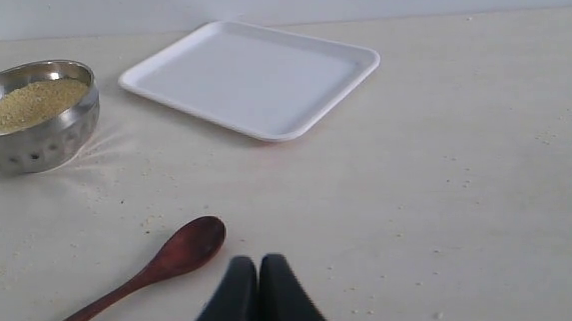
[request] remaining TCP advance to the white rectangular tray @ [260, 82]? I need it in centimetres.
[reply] 44.4 cm
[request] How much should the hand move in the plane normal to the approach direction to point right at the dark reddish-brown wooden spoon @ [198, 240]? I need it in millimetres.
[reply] 42 mm left, then 112 mm down
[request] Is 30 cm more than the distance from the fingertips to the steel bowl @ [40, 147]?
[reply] no
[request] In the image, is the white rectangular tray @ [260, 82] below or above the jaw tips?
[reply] above
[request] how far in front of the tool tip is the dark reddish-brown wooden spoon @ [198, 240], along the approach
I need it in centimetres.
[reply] 22.0 cm
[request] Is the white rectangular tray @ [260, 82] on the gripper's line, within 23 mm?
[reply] no
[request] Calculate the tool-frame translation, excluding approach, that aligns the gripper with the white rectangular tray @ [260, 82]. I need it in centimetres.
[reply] 0.6 cm right, then 4.0 cm down
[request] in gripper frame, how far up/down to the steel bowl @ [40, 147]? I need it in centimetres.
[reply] 6.8 cm down
